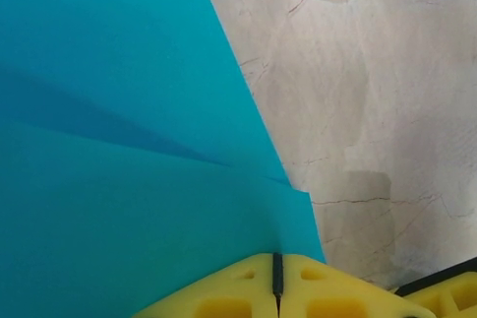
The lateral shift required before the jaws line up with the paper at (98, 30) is 2.9 centimeters to the left.
